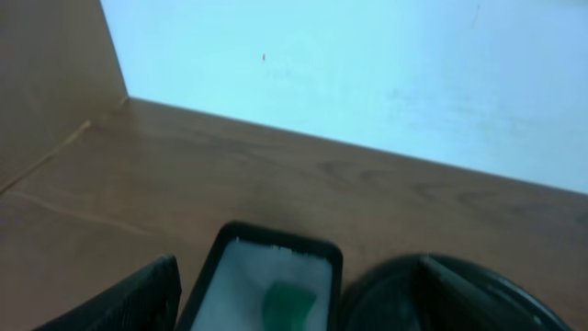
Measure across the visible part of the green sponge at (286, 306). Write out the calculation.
Actual size ≈ 6.3 cm
Edge pixels: (263, 306), (311, 306)
Size in pixels = 311 - 263 = 48 px
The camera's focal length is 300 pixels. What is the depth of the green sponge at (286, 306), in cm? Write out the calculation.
Depth = focal length · actual size / size in pixels = 300 · 6.3 / 48 = 39.4 cm
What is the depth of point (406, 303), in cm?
42.8
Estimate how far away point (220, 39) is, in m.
0.597
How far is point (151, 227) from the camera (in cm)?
47.9
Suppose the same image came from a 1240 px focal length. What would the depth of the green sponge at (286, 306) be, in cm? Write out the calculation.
Depth = focal length · actual size / size in pixels = 1240 · 6.3 / 48 = 162.8 cm
